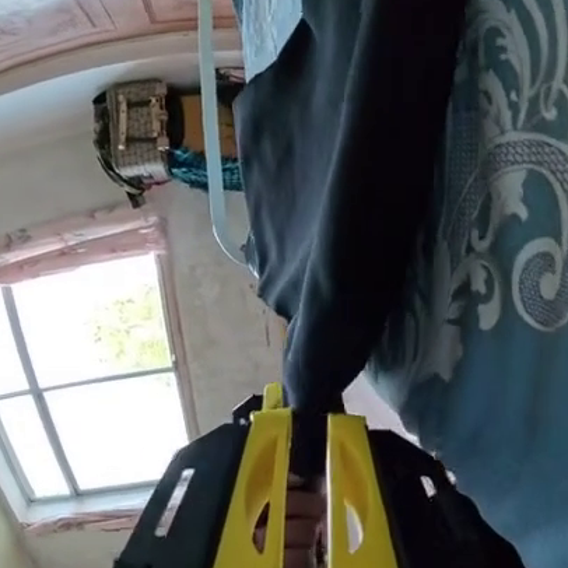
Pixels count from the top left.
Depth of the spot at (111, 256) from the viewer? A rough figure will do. 2.95 m
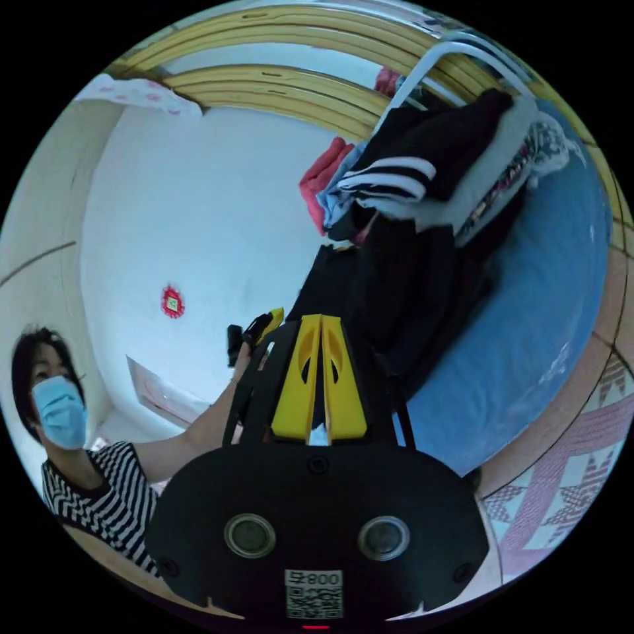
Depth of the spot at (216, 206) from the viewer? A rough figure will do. 0.92 m
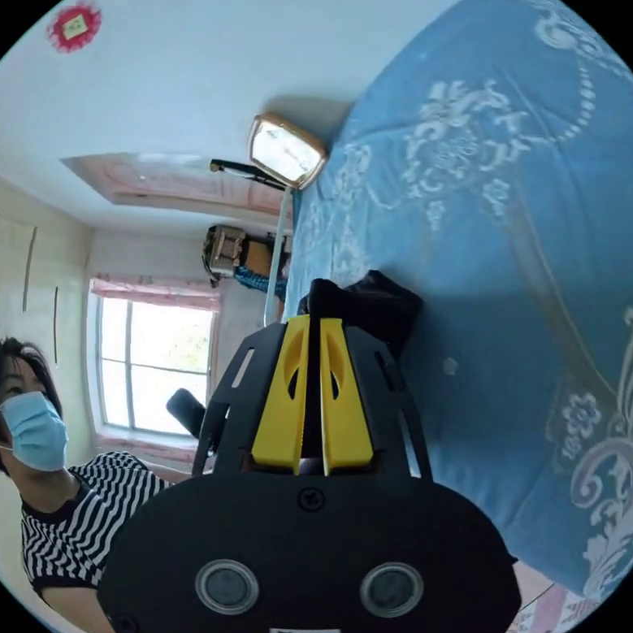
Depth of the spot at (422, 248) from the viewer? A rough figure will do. 0.36 m
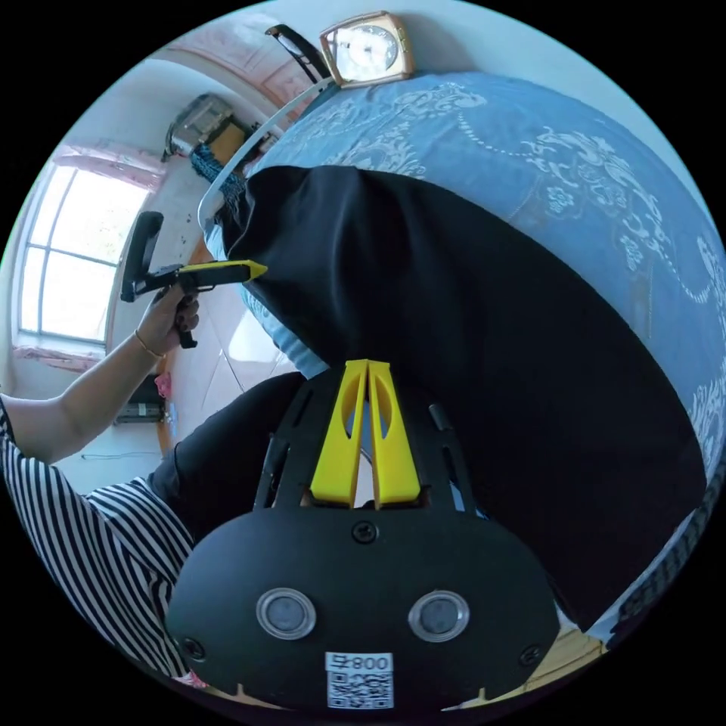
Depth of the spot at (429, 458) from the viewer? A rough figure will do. 0.07 m
